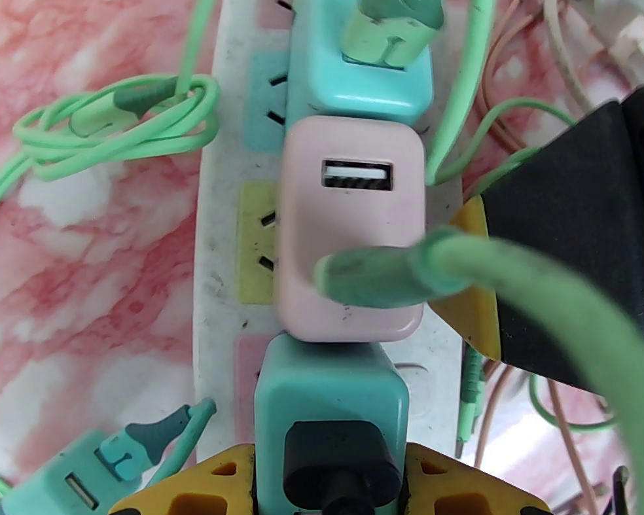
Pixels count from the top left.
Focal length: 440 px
Input: distance the socket strip near 216,331 and the plugs near 345,211
Use cm.
Output: About 5.8 cm
Input: Would you say the socket strip near 216,331 or the spot at 620,189 is farther from the camera?
Output: The socket strip near 216,331
Input: Need depth of the plugs near 345,211 from the camera. Use cm.
Output: About 7.7 cm
Input: I'd like the distance from the camera to the spot at 185,247. Use cm.
Output: About 14.5 cm
Input: Need depth of the spot at 545,470 from the camera. Use cm.
Output: About 15.7 cm
Input: How far off is the spot at 260,44 from whoever took this picture? Use cm.
Output: About 12.3 cm
